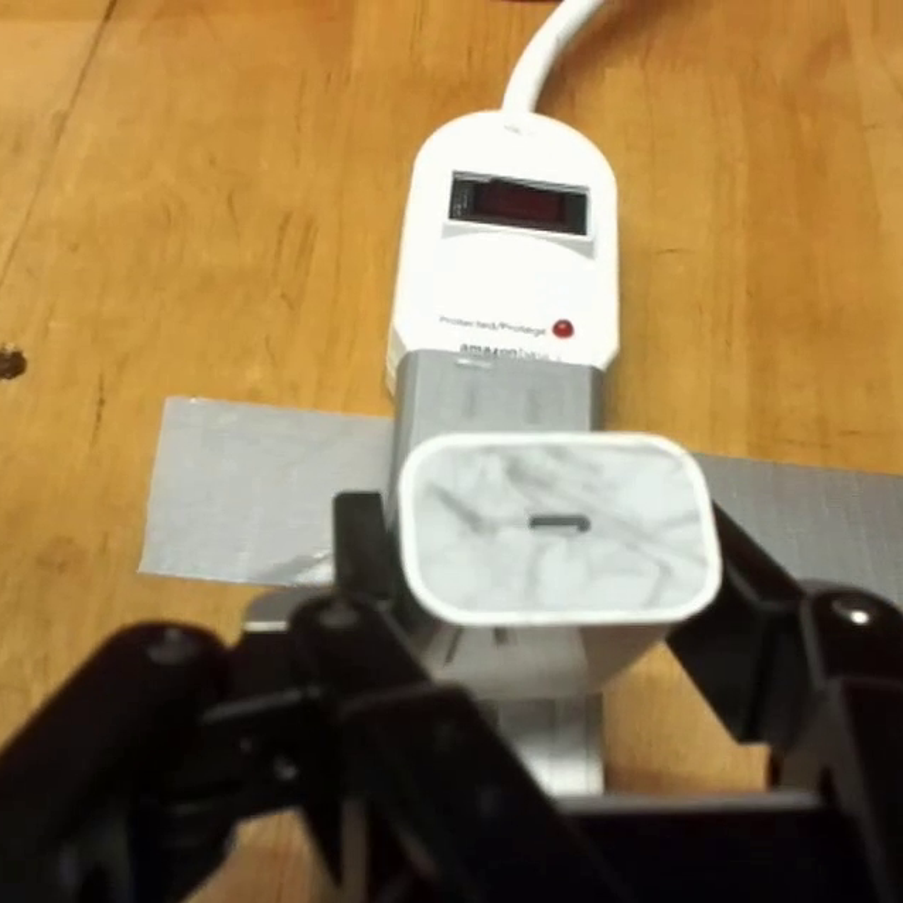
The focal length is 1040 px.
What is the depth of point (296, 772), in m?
0.121
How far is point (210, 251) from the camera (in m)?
0.274
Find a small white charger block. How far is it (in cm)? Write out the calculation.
Pixel: (556, 528)
Edges: (402, 566), (719, 561)
Apparent size = sqrt((719 - 402)^2 + (566 - 561)^2) = 317 px
Real size ≈ 4.3 cm
Distance = focal length * real size / apparent size = 1040 * 4.3 / 317 = 14.1 cm
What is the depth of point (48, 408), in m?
0.247
